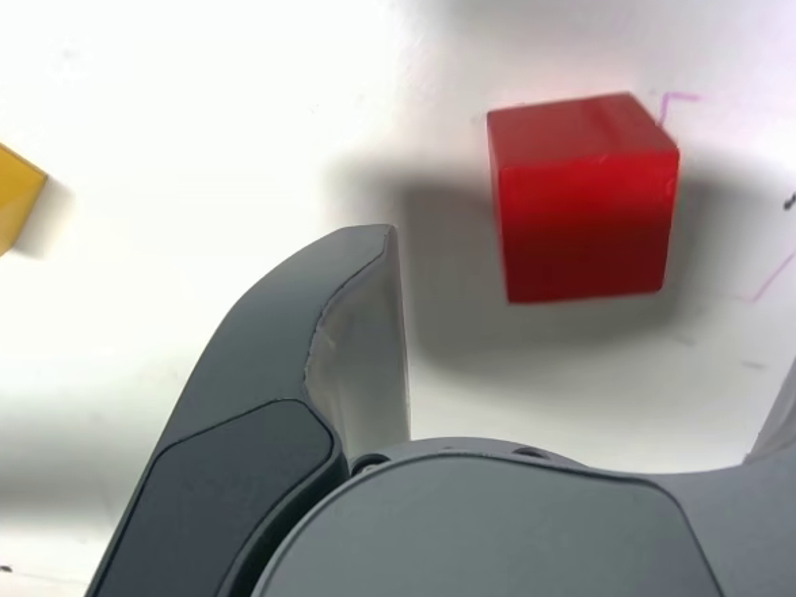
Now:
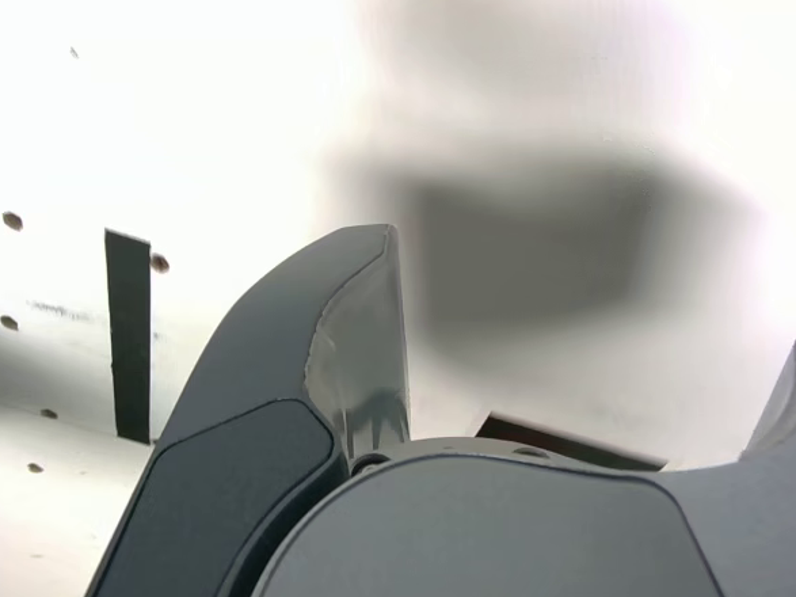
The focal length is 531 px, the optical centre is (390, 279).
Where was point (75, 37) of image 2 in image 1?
out of view
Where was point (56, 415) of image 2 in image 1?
out of view
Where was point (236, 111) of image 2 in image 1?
out of view
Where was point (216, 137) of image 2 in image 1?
out of view
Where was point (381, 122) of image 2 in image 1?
[36, 355]
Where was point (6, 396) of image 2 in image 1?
out of view
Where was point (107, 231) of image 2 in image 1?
out of view
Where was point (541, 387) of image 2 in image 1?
hidden
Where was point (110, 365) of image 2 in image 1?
out of view
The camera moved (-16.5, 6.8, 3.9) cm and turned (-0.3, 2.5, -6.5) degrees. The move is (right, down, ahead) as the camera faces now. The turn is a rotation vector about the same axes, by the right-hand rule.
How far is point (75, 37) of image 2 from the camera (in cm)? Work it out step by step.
Same point in image 1: out of view, so can't triangulate
Depth ≈ 17.7 cm
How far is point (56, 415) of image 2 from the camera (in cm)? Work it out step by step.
Same point in image 1: out of view, so can't triangulate
Depth ≈ 30.5 cm
